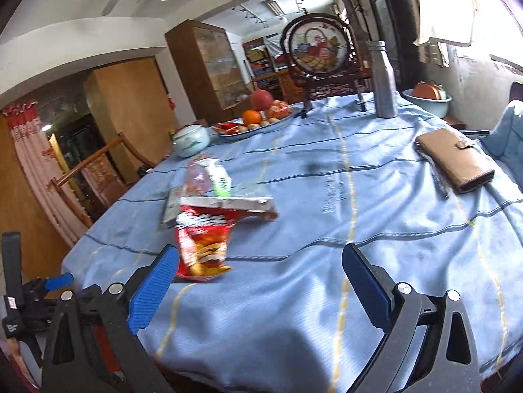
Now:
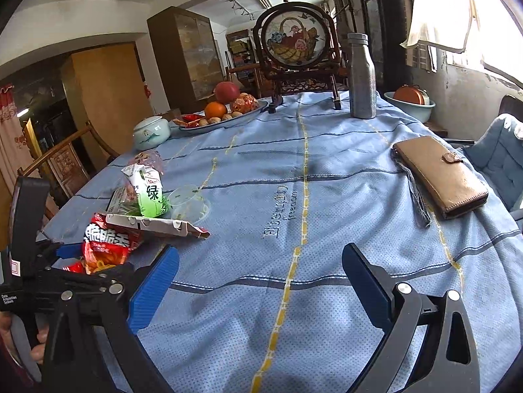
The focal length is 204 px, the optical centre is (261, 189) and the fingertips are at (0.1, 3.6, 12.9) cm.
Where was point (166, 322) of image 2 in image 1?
[255, 283]
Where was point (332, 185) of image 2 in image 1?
[369, 173]
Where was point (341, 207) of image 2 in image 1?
[379, 188]
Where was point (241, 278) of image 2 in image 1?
[313, 242]
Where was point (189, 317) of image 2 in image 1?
[274, 277]
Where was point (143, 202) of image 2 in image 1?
[218, 190]
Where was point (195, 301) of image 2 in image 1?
[275, 266]
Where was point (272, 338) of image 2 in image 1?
[345, 283]
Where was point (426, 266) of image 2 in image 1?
[448, 225]
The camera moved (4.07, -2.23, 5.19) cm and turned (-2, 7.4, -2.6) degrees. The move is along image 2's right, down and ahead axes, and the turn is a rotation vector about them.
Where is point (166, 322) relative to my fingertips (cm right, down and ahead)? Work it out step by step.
In image 1: (255, 283)
Lens distortion: too large to triangulate
Estimated depth: about 11.9 cm
Right of the camera: about -7.3 cm
Down from the camera: about 10.2 cm
Offset = (right, down, depth) - fingertips = (-7.3, 10.2, 11.9) - (0.1, 3.6, 12.9) = (-7.4, 6.6, -1.0) cm
Is that point where the fingertips would close? no
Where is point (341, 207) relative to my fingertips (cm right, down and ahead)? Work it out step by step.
In image 1: (379, 188)
Lens distortion: noticeable, but triangulation still works here
With the camera's turn undone = (379, 188) rotated by (2, -7.4, 2.6) degrees = (346, 186)
Disparity in y = 186 - 207 = -21 px
Pixels from centre = 186 - 189 = -3 px
Depth = (focal length * move down - pixels from centre * move ahead) / disparity = (204 * (-2.23) - (-3) * 5.19) / (-21) = (-454.92 - (-15.57)) / (-21) = -439.35 / (-21) = 20.9 cm
Right of the camera: about 8.7 cm
Down from the camera: about 2.0 cm
Offset = (right, down, depth) - fingertips = (8.7, 2.0, 20.9) - (0.1, 3.6, 12.9) = (8.6, -1.6, 8.0) cm
Is that point where the fingertips would close? no
